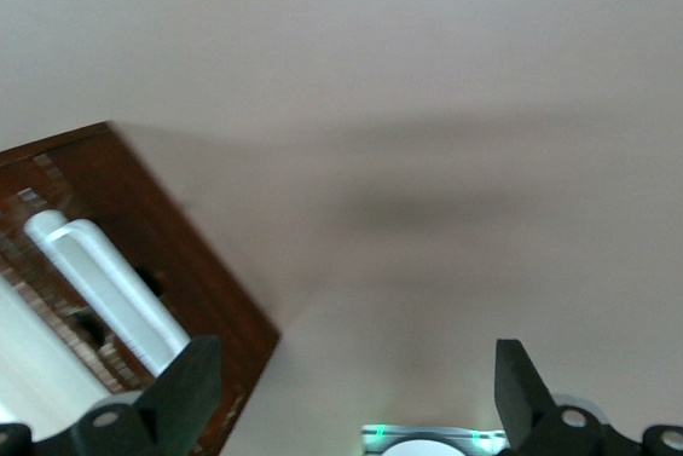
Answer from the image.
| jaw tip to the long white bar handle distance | 378 millimeters. |
